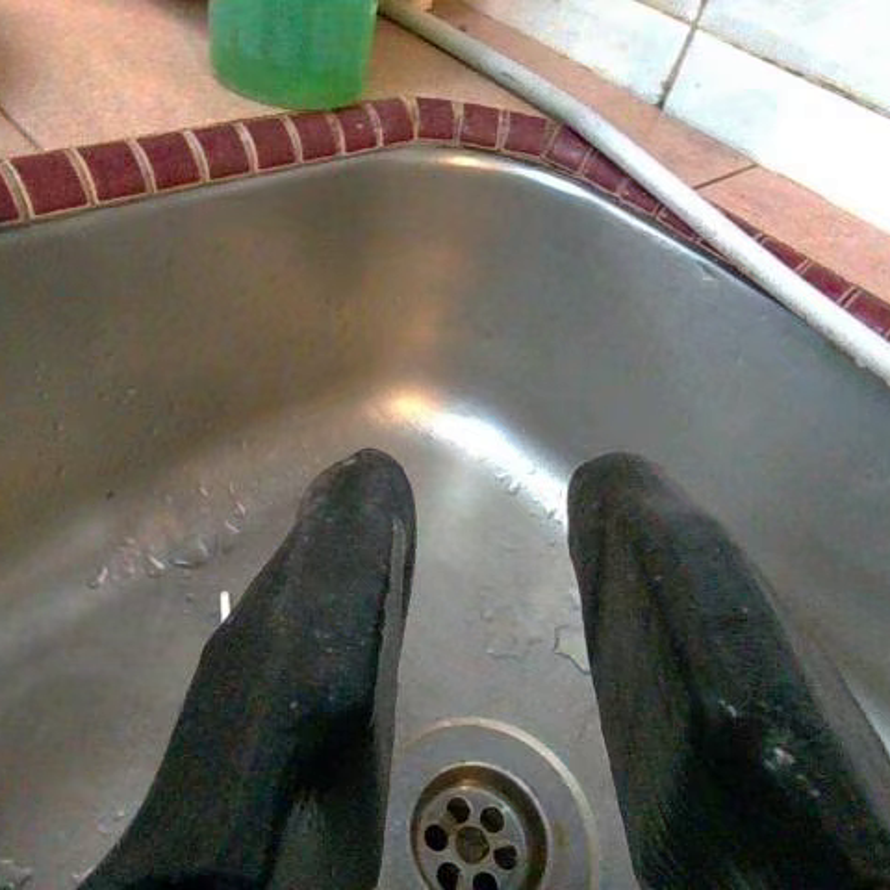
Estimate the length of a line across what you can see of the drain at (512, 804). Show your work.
Real size ~ 6.6 cm
Endpoints: (412, 804), (586, 804)
Apparent size = 586 - 412 = 174 px
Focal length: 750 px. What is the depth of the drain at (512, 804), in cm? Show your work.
Depth = focal length * real size / apparent size = 750 * 6.6 / 174 = 28.4 cm
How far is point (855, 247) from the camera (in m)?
0.28
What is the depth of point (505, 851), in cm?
26.3
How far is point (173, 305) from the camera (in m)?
0.25
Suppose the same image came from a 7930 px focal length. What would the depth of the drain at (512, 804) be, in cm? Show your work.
Depth = focal length * real size / apparent size = 7930 * 6.6 / 174 = 300.8 cm
